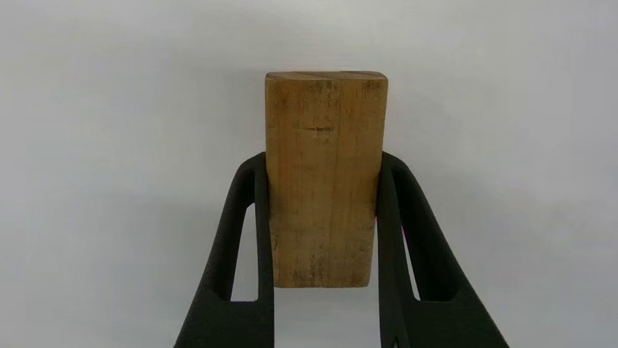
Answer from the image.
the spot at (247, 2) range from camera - 16 cm.
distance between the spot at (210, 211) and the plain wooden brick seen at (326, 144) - 8 cm.
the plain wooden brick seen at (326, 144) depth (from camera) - 12 cm.
